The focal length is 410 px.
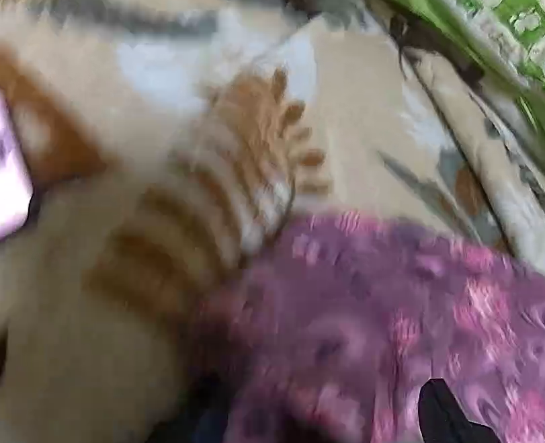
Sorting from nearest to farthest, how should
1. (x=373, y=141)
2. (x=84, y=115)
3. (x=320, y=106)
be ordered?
(x=84, y=115) → (x=320, y=106) → (x=373, y=141)

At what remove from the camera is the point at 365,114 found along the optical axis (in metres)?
0.23

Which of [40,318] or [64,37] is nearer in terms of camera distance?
[40,318]

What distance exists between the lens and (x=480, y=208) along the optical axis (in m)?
0.25

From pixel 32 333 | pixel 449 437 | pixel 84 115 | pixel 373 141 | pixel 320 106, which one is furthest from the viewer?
pixel 373 141

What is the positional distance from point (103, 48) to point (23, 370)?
0.491 ft

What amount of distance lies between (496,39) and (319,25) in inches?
6.10

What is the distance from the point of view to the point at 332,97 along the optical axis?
8.33 inches

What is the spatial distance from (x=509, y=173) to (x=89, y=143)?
264 millimetres

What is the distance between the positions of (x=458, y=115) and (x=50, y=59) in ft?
0.88

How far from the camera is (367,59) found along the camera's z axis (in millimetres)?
256

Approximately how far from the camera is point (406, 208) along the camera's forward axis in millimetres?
214

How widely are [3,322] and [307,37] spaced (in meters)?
0.20

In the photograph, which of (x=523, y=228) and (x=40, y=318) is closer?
(x=40, y=318)

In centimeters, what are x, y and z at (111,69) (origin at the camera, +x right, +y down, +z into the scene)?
(-7.5, -7.2, 17.3)

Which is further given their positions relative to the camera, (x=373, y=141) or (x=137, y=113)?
(x=373, y=141)

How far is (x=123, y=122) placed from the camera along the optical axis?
0.16 metres

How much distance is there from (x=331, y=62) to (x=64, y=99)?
0.14 meters

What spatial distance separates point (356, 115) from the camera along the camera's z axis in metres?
0.22

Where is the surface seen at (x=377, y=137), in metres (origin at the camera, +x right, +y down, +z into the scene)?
(0.058, -0.049, 0.227)

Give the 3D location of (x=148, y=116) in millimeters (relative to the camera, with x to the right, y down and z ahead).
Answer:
(-52, -44, 163)

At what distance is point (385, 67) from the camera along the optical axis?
0.27m

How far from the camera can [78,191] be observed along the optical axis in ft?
0.44
